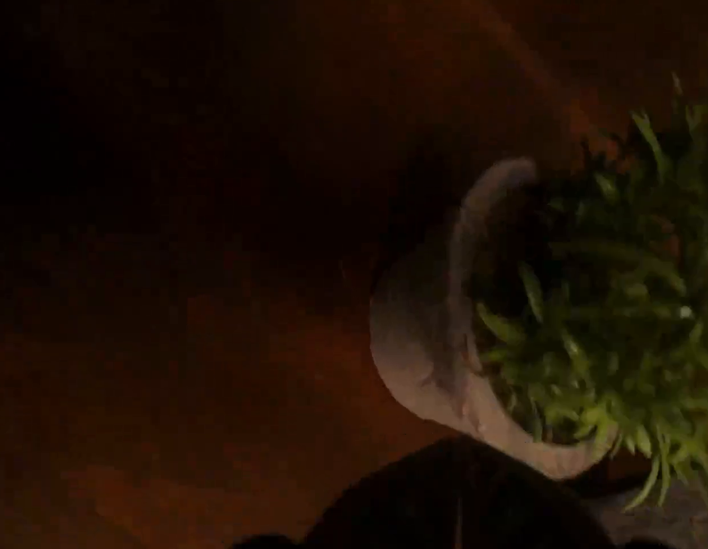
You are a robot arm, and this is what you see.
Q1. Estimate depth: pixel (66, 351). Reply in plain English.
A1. 5.4 inches.

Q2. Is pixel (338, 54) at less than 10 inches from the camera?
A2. Yes

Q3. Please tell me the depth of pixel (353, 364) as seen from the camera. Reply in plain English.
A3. The camera is 7.5 inches from pixel (353, 364).

